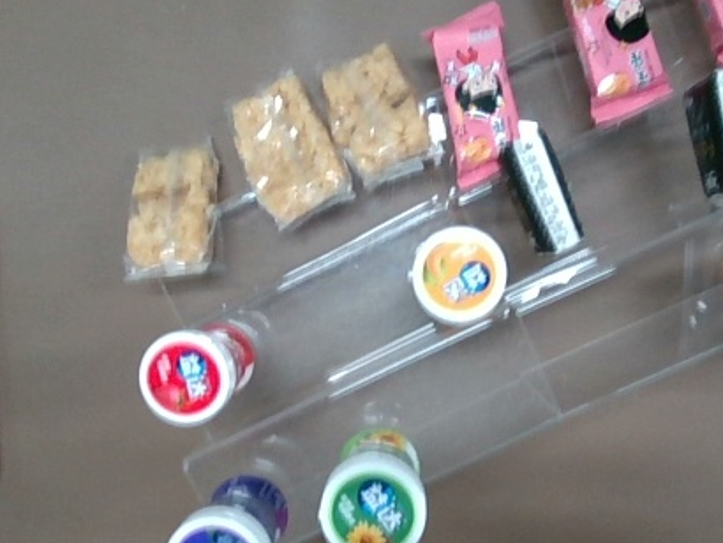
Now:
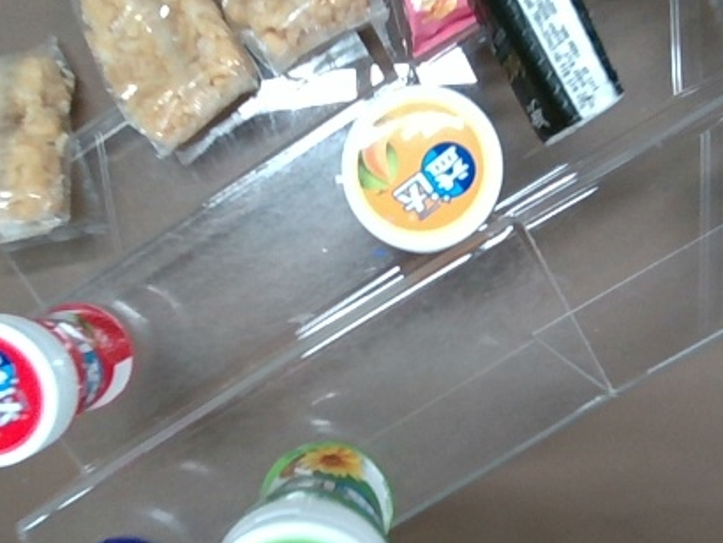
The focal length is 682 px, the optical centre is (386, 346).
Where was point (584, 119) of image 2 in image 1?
[559, 249]
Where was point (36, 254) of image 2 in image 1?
[182, 283]
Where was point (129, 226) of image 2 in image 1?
[244, 269]
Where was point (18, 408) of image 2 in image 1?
[204, 388]
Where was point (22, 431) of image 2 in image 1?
[204, 402]
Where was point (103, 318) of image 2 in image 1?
[239, 335]
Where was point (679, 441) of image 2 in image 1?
[617, 462]
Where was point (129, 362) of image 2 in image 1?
[252, 365]
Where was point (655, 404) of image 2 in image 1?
[602, 433]
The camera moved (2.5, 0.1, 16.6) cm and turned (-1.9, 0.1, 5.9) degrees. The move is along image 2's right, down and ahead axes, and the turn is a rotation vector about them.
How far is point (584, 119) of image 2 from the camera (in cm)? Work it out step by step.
Same point in image 1: (559, 249)
Lens distortion: small
Without the rotation = (559, 249) rotated by (1.9, -0.1, -5.9) degrees = (547, 209)
Parallax in y = 209 − 119 = 90 px
Pixels from centre = 209 − 346 = -137 px
Depth = (focal length × move down − pixels from centre × move ahead) / parallax = (682 × 0.1 − (-137) × 16.6) / 90 = (68.2 − (-2274.2)) / 90 = 2342.4 / 90 = 26.0 cm
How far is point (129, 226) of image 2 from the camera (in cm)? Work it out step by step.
Same point in image 1: (244, 269)
Lens distortion: small
Without the rotation = (244, 269) rotated by (1.9, -0.1, -5.9) degrees = (234, 261)
Parallax in x = 234 − 129 = 105 px
Pixels from centre = 234 − 386 = -152 px
Depth = (focal length × move right − pixels from centre × move ahead) / parallax = (682 × 2.5 − (-152) × 16.6) / 105 = (1705 − (-2523.2)) / 105 = 4228.2 / 105 = 40.3 cm
